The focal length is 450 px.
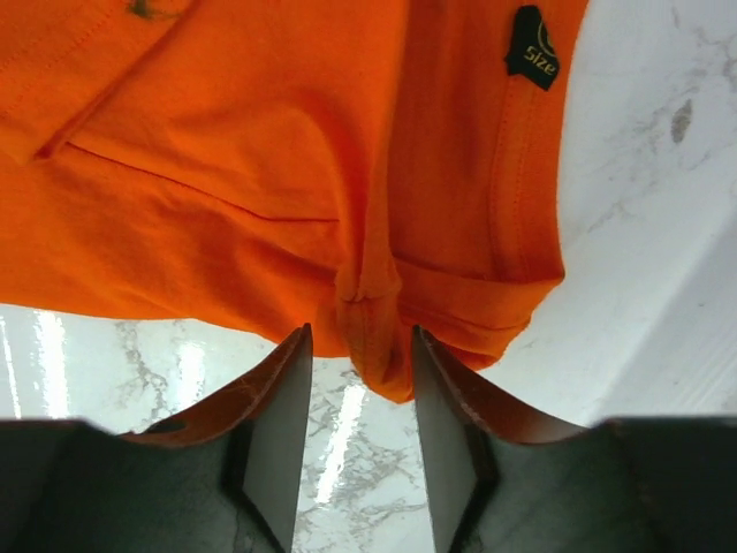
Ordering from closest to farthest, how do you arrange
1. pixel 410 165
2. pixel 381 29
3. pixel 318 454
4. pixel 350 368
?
pixel 381 29 → pixel 410 165 → pixel 350 368 → pixel 318 454

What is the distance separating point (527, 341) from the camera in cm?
18.5

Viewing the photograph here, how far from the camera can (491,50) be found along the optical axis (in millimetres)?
133

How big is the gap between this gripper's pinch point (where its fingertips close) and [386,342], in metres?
0.011

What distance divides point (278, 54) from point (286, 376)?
0.097 metres

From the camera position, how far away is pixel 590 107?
5.64 inches

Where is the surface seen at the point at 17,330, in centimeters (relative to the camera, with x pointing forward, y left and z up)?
(19.9, 15.6, -2.4)

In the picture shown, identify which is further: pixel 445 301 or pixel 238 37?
pixel 445 301

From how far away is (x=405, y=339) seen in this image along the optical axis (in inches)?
6.39

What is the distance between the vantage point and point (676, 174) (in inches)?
5.94

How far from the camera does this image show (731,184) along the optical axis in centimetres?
15.1

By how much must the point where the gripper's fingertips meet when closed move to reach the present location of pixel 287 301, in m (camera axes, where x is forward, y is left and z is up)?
(0.018, 0.028, 0.012)

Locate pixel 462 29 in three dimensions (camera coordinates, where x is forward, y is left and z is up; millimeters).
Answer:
(132, -28, 73)

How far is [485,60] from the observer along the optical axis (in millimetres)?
135

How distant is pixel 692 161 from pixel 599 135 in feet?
0.110

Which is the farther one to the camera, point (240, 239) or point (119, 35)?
point (240, 239)

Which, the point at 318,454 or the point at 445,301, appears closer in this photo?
the point at 445,301

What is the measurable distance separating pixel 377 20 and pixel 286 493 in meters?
0.127

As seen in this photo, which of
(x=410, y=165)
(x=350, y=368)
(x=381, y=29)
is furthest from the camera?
(x=350, y=368)

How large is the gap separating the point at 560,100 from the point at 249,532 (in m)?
0.140

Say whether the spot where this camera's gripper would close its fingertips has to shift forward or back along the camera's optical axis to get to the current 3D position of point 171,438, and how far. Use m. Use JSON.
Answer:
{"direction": "back", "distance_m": 0.084}

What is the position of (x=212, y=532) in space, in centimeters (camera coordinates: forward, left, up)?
(6.1, 2.1, -3.5)

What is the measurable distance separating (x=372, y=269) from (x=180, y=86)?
0.276 ft

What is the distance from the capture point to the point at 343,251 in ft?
0.522

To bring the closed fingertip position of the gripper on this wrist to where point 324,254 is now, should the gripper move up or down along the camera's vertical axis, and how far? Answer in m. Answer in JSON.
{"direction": "up", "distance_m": 0.029}

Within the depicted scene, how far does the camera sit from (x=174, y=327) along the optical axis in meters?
0.193
